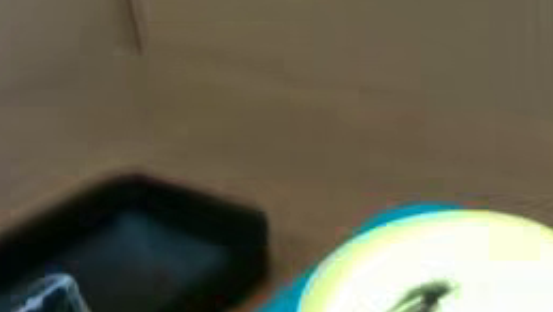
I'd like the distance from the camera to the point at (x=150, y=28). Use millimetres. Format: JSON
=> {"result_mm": 1095}
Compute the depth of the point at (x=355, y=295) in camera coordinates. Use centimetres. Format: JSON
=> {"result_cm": 46.5}
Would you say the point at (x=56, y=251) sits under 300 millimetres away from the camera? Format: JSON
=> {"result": false}
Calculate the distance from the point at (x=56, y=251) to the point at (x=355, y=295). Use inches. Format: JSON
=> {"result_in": 9.9}
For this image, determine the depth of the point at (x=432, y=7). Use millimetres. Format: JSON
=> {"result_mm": 717}
